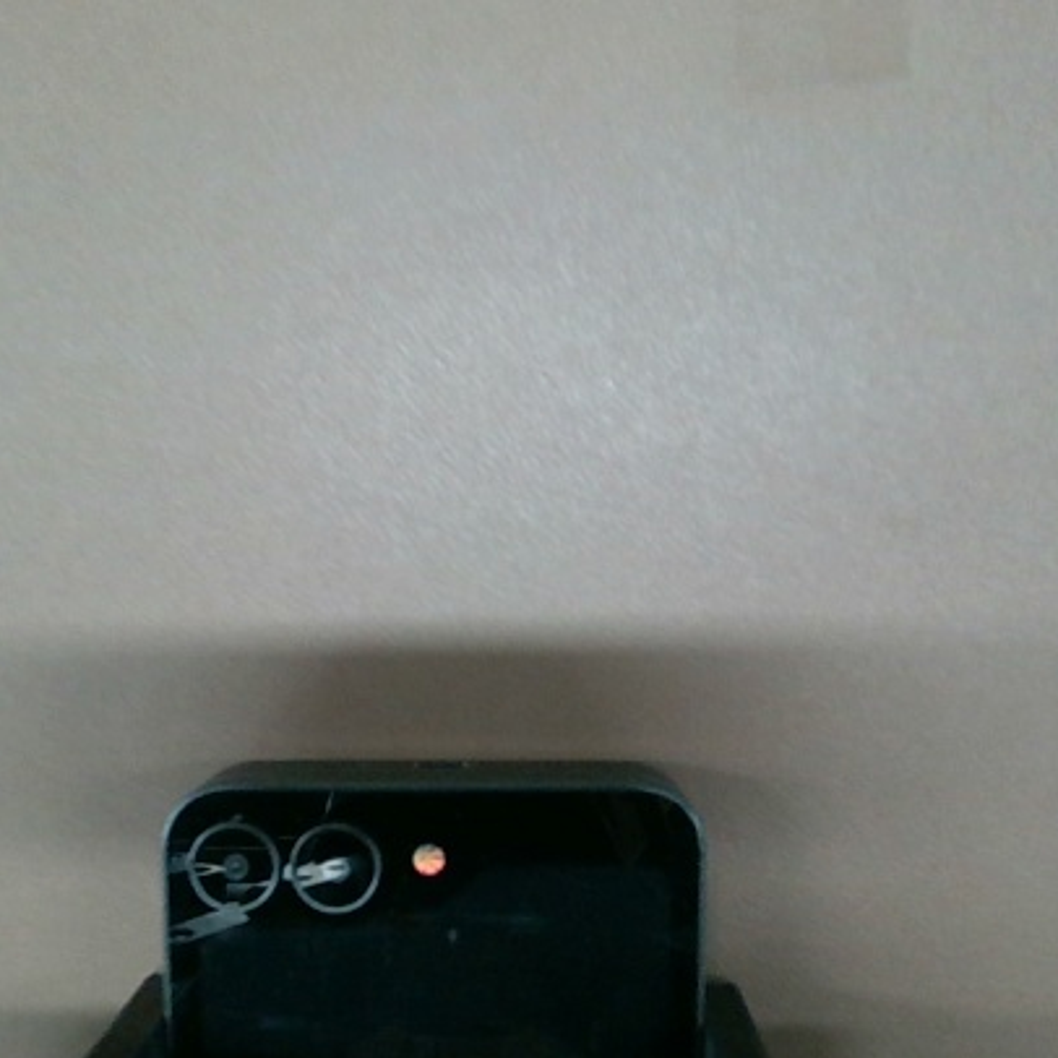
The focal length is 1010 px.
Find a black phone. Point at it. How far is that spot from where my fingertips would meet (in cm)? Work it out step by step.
Where the fingertips would meet: pixel (442, 1018), depth ≈ 16.4 cm
Black phone: pixel (436, 962), depth ≈ 13.0 cm
Ahead = object depth − fingertip depth = 13.0 − 16.4 = -3.4 cm
Right of the fingertips ≈ 0.1 cm
Down from the fingertips ≈ -2.0 cm
Total distance = √(ahead² + right² + down²) = √((-3.4)² + 0.1² + (-2.0)²) = 3.9 cm
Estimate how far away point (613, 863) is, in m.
0.130
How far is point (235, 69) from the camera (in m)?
0.139
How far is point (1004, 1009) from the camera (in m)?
0.148
